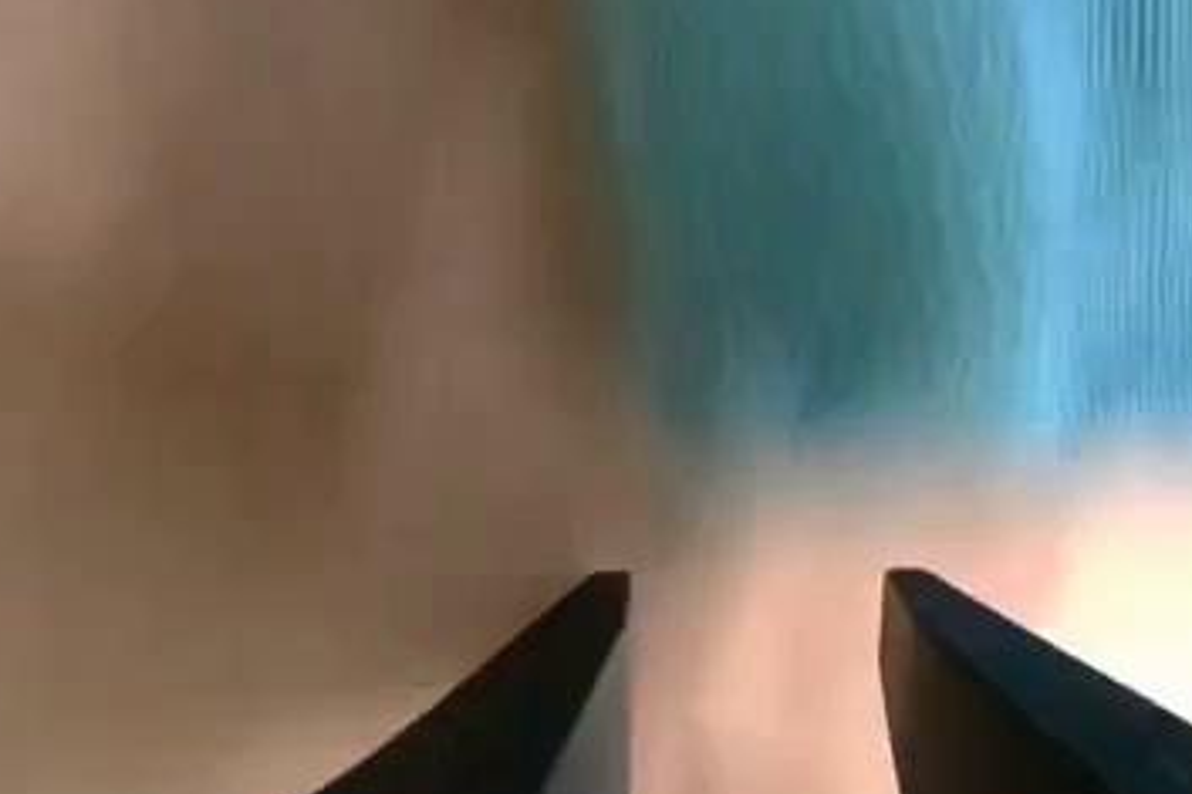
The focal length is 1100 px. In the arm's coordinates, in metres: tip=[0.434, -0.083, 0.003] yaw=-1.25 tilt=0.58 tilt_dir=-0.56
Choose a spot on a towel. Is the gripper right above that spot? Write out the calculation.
Towel: pixel (1089, 126)
Spot straight below the gripper: (730, 602)
Error right in the picture ≈ 0.048 m
Error up in the picture ≈ 0.057 m
Picture right, in the arm's axes = (cos(yaw), sin(yaw)) = (cos(-1.25), sin(-1.25)) = (0.315, -0.949)
Picture up, in the arm's axes = (-sin(yaw), cos(yaw)) = (0.949, 0.315)
Move = error right × picture right + error up × picture up = 0.048 × (0.315, -0.949) + 0.057 × (0.949, 0.315) = (0.069, -0.028) m
Target = tip + move = (0.434, -0.083) + (0.069, -0.028) = (0.503, -0.111) m
Distance to move = √(0.069² + (-0.028)²) = 0.074 m
Lined up (within 0.02 m)? 0.074 ≥ 0.02, so no
